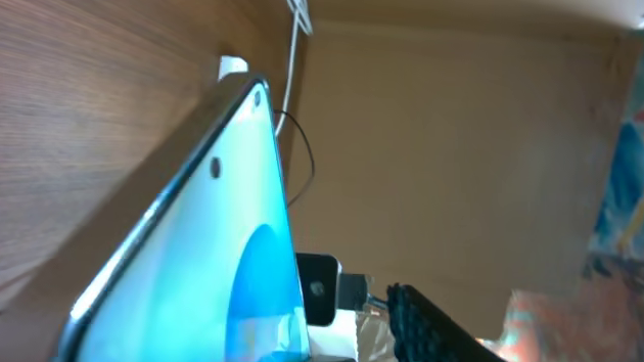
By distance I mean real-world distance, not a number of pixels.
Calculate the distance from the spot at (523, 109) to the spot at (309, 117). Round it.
roughly 53 cm
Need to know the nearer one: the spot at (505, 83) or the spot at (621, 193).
Closer: the spot at (505, 83)
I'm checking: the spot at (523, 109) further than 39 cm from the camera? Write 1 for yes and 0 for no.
1
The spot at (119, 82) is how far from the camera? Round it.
I'd say 35 cm.
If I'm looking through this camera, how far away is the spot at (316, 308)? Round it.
20 cm, roughly.
